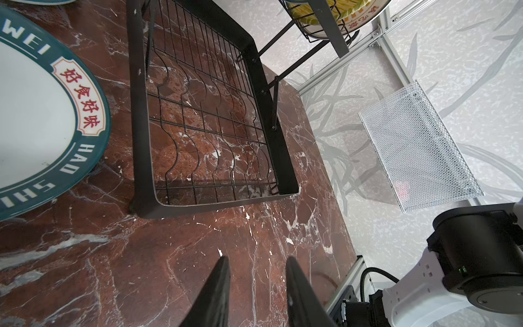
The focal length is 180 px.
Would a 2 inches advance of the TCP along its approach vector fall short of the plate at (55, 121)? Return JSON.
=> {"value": true}
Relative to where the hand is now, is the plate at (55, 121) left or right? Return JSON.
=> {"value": "left"}
